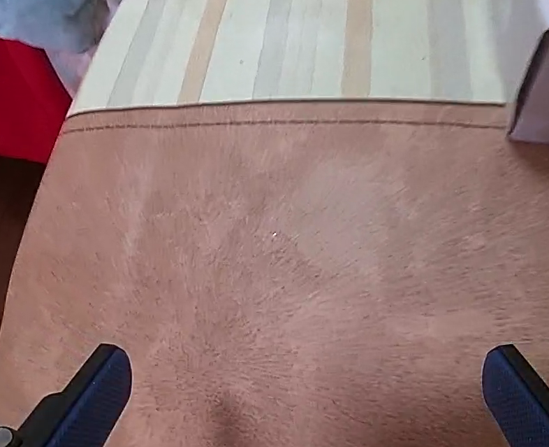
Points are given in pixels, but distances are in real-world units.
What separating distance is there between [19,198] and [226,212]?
2.829 ft

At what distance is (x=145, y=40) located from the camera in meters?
0.23

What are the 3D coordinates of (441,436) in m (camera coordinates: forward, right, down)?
(0.133, 0.059, 0.077)

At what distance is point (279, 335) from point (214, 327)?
0.091 feet

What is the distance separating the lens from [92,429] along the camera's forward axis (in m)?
0.09

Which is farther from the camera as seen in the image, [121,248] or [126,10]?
[126,10]

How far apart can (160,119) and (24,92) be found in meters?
0.29

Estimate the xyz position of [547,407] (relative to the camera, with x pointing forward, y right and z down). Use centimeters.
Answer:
(7.2, 5.8, 4.0)

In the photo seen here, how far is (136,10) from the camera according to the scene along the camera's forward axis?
0.24m

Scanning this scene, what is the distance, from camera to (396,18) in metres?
0.18

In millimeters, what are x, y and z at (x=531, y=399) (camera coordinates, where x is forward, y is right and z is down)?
(76, 56, 39)

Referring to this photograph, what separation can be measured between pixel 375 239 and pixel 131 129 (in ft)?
0.44

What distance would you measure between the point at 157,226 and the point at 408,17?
6.09 inches

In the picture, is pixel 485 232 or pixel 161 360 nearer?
pixel 485 232

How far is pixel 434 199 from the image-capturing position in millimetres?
157

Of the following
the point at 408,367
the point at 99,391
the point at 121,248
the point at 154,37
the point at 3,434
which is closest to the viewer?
the point at 3,434

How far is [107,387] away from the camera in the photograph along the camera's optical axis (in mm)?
96

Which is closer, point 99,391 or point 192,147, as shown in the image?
point 99,391

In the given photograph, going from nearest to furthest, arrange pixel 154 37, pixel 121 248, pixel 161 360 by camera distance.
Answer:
pixel 161 360 < pixel 121 248 < pixel 154 37

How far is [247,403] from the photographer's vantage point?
15.6 centimetres

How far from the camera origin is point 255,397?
156mm

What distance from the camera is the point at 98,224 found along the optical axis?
199mm

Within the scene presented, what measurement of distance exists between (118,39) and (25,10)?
0.10m
